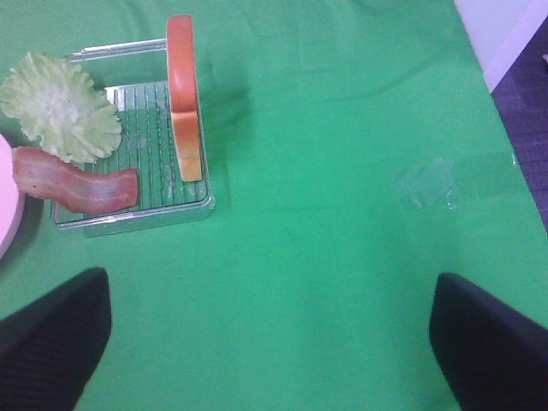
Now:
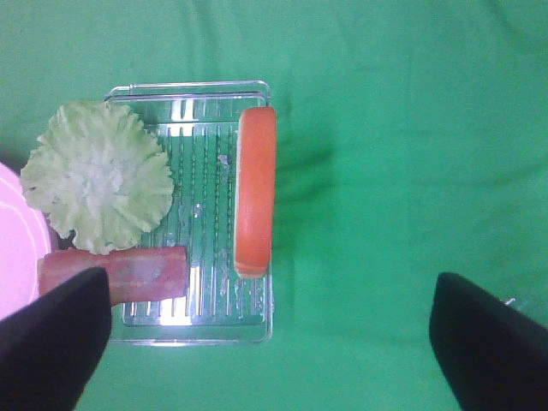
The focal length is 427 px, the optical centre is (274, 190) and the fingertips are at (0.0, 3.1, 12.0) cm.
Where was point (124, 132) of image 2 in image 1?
[78, 84]
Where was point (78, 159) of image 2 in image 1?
[42, 91]
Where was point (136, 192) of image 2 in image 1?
[90, 127]
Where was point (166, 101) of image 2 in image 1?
[111, 60]
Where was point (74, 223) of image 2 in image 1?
[40, 132]
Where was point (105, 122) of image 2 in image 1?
[63, 72]
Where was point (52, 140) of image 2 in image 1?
[22, 74]
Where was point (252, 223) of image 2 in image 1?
[181, 78]
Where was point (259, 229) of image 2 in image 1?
[186, 81]
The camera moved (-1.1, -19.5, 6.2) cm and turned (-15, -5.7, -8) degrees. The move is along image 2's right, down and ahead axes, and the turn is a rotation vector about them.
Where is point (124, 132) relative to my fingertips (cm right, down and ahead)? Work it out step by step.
In image 1: (78, 84)
Lens distortion: small
Corrected for the turn = (78, 84) rotated by (15, 5.7, 8) degrees = (134, -65)
Shift in y = -65 - 132 = -197 px
Pixels from centre = -65 - 190 = -255 px
Depth = (focal length * move down - pixels from centre * move ahead) / shift = (427 * (-19.5) - (-255) * 6.2) / (-197) = (-8326.5 - (-1581)) / (-197) = -6745.5 / (-197) = 34.2 cm
Right of the camera: about -11.9 cm
Down from the camera: about -4.6 cm
From the fingertips = (right, down, depth) - fingertips = (-11.9, -4.6, 34.2) - (0.0, 3.1, 12.0) = (-11.9, -7.7, 22.2) cm
Between the fingers? no
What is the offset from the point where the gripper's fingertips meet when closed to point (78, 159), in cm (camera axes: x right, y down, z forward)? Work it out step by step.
In image 1: (42, 91)
Lens distortion: small
Corrected for the turn = (42, 91) rotated by (15, 5.7, 8) degrees = (97, -61)
Shift in y = -61 - 159 = -220 px
Pixels from centre = -61 - 190 = -251 px
Depth = (focal length * move down - pixels from centre * move ahead) / shift = (427 * (-19.5) - (-251) * 6.2) / (-220) = (-8326.5 - (-1556.2)) / (-220) = -6770.3 / (-220) = 30.8 cm
Right of the camera = (x - centre x) * depth / focal length = (78 - 274) * 30.8 / 427 = -14.1 cm
Down from the camera = (y - centre y) * depth / focal length = (159 - 190) * 30.8 / 427 = -2.2 cm
From the fingertips = (right, down, depth) - fingertips = (-14.1, -2.2, 30.8) - (0.0, 3.1, 12.0) = (-14.1, -5.3, 18.8) cm
Between the fingers? no
